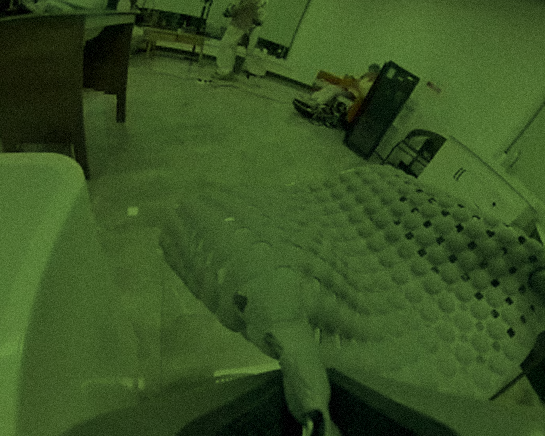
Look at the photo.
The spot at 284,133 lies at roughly 2.24 m from the camera.
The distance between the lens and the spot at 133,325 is 0.64 m.
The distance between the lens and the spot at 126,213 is 0.96 m.
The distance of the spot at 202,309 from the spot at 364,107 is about 2.52 m.
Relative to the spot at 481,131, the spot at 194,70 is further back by 1.49 m.
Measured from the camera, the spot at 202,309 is 0.74 m away.
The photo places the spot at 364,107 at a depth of 2.36 m.
